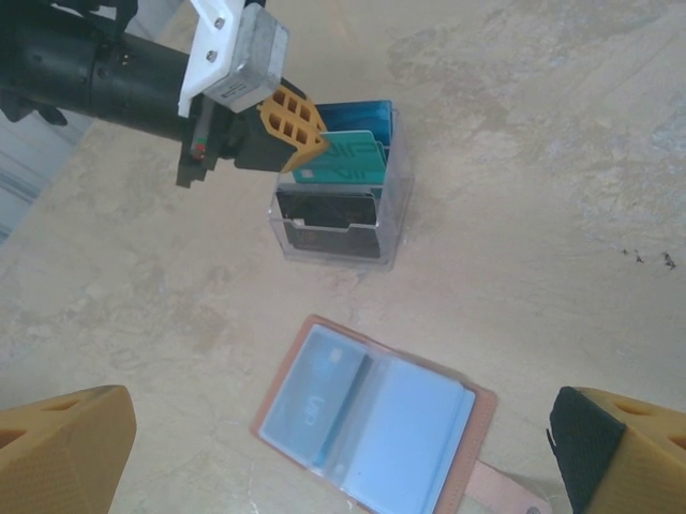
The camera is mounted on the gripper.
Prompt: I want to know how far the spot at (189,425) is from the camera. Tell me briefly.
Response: In camera coordinates, the spot at (189,425) has a depth of 35.9 cm.

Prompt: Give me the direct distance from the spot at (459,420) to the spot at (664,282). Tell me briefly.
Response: The estimated distance from the spot at (664,282) to the spot at (459,420) is 16.2 cm.

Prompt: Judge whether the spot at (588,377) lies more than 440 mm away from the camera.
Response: no

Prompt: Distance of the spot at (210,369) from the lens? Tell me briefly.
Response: Relative to the camera, the spot at (210,369) sits at a depth of 37.5 cm.

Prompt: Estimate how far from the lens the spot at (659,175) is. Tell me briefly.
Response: From where the picture was taken, the spot at (659,175) is about 30.5 cm away.

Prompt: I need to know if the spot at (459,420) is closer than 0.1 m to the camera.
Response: no

